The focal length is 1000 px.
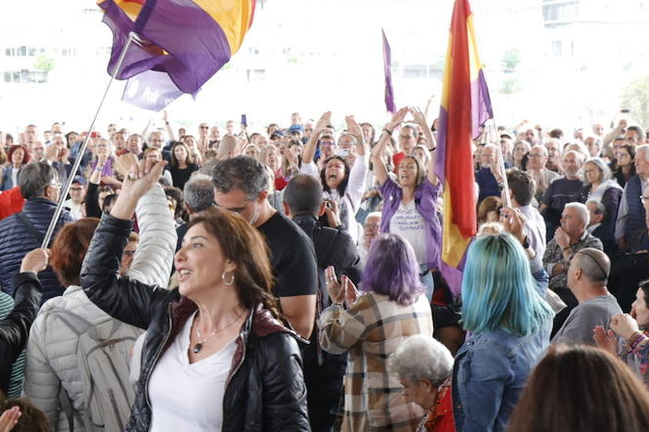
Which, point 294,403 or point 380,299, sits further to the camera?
point 380,299

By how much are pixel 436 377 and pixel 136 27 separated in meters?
2.47

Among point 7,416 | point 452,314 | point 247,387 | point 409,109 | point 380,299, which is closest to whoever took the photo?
point 7,416

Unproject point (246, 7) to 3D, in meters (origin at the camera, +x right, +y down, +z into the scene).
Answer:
(-0.44, -1.18, 5.64)

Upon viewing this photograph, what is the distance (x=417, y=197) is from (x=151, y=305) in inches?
160

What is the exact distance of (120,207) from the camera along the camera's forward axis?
3.63 m

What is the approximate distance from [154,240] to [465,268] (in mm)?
1292

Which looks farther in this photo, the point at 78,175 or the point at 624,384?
the point at 78,175

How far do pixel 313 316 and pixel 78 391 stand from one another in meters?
1.21

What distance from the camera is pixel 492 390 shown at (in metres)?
3.87

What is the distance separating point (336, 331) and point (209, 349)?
60.3 inches

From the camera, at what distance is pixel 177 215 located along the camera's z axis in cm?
832

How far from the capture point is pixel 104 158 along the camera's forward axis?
36.1 ft

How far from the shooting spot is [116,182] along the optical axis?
9.92 m

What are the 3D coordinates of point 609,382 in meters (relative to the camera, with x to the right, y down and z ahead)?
(0.53, 0.31, 1.89)

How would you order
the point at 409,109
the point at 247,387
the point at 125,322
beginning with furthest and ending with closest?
1. the point at 409,109
2. the point at 125,322
3. the point at 247,387

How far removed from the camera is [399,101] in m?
65.3

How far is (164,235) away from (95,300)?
1.78 ft

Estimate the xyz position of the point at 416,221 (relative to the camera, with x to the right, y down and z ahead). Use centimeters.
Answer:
(66, 4, 731)

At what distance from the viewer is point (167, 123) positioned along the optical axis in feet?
39.4

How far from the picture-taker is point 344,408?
4779 millimetres

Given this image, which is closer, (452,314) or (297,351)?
(297,351)

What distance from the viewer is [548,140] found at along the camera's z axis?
14119 mm
